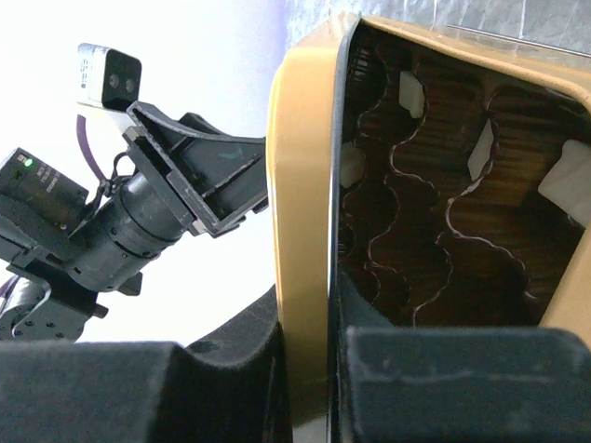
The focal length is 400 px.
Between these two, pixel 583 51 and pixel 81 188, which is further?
pixel 81 188

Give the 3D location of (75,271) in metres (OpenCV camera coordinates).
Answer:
(-0.167, 0.038, 0.326)

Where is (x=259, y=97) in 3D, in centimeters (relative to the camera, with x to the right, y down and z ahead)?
(-6.2, -21.7, 71.5)

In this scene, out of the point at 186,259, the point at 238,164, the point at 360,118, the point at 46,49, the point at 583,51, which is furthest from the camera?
the point at 186,259

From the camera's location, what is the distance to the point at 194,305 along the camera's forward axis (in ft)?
2.678

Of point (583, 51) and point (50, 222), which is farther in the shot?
point (50, 222)

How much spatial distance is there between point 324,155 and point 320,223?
14 millimetres

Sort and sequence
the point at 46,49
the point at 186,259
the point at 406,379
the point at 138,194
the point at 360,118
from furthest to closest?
the point at 186,259 > the point at 46,49 > the point at 138,194 > the point at 360,118 > the point at 406,379

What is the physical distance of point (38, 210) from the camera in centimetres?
29.6

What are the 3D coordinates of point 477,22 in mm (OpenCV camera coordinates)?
(87, -94, 183)

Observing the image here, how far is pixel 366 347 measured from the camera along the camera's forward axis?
34 mm

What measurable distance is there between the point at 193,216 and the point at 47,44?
0.529 m

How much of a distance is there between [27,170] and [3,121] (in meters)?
0.468

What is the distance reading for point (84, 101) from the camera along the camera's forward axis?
29.6 centimetres

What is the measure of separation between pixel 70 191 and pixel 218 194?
11.5 cm

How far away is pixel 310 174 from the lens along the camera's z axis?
0.080 m

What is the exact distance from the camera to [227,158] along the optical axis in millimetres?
276

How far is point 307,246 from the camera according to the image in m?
0.083

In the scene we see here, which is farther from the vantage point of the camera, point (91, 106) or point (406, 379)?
point (91, 106)

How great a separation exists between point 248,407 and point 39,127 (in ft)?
2.465

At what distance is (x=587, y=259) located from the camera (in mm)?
72

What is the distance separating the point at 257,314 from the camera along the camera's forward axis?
97 mm
